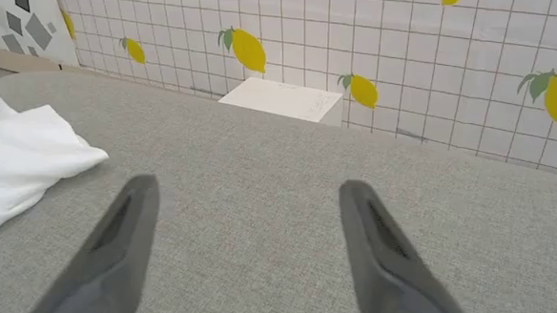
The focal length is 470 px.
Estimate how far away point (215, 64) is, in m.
1.073
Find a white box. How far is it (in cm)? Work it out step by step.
Pixel: (267, 95)
Edges: (233, 89), (342, 111)
Size in the image = sqrt((342 - 233)**2 + (111 - 89)**2) = 111 px
True size ~ 23.0 cm
Distance from the camera = focal length * true size / size in the image = 470 * 23.0 / 111 = 97.4 cm
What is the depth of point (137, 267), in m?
0.086
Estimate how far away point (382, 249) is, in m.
0.085
